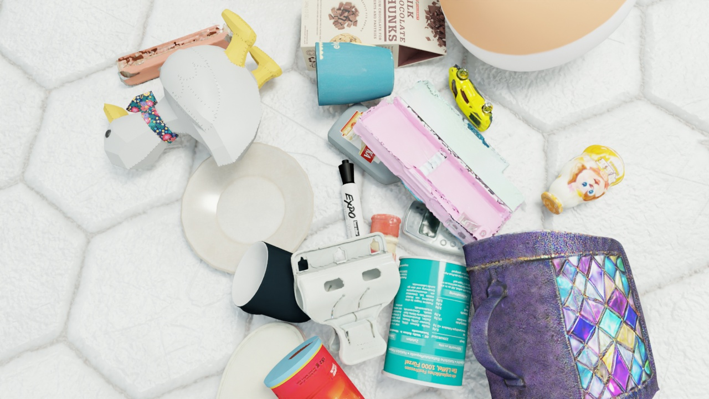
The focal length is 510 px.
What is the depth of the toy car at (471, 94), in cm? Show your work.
Edges: (448, 69), (489, 126)
Physical size ≈ 10.0 cm
Size in the image = √((489 − 448)² + (126 − 69)²) = 70 px
Depth = focal length × physical size ÷ size in the image = 510 × 10.0 ÷ 70 = 72.9 cm
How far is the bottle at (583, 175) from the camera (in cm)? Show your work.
Edges: (546, 208), (618, 154)
Physical size ≈ 12.0 cm
Size in the image = √((618 − 546)² + (208 − 154)²) = 90 px
Depth = focal length × physical size ÷ size in the image = 510 × 12.0 ÷ 90 = 68.0 cm
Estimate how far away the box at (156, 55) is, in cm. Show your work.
Edges: (118, 73), (230, 35)
Physical size ≈ 18.1 cm
Size in the image = √((230 − 118)² + (73 − 35)²) = 118 px
Depth = focal length × physical size ÷ size in the image = 510 × 18.1 ÷ 118 = 78.2 cm
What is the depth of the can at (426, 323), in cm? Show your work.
Edges: (440, 261), (422, 385)
Physical size ≈ 15.6 cm
Size in the image = √((440 − 422)² + (385 − 261)²) = 125 px
Depth = focal length × physical size ÷ size in the image = 510 × 15.6 ÷ 125 = 63.6 cm
